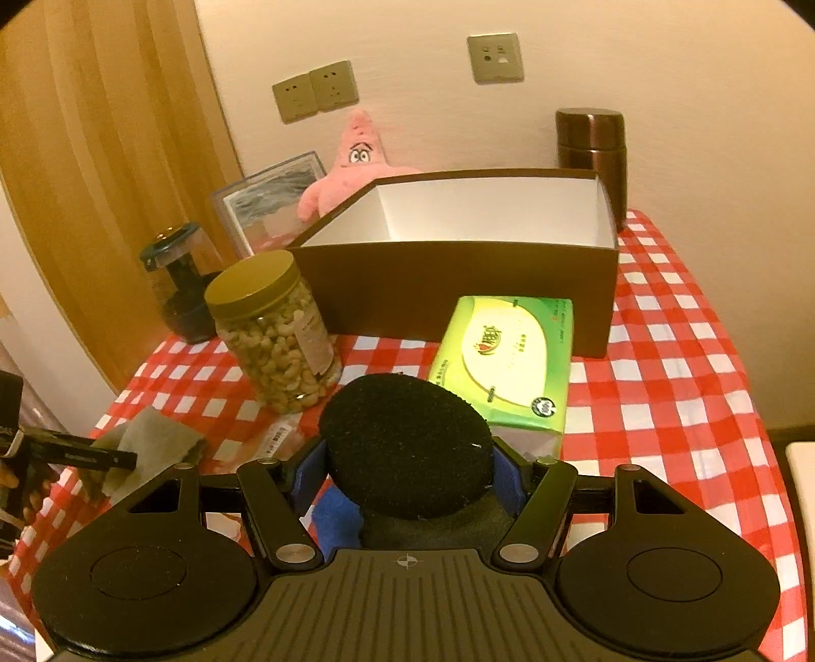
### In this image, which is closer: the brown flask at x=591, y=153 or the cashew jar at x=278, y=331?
The cashew jar

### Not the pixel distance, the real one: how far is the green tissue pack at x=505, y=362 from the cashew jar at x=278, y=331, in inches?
About 7.7 in

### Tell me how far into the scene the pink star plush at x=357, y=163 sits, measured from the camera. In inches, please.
About 23.2 in

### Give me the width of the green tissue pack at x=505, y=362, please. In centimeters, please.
About 9.3 cm

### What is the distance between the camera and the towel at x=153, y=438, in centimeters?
About 34.9 cm

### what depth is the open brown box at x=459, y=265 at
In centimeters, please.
About 32.9 cm

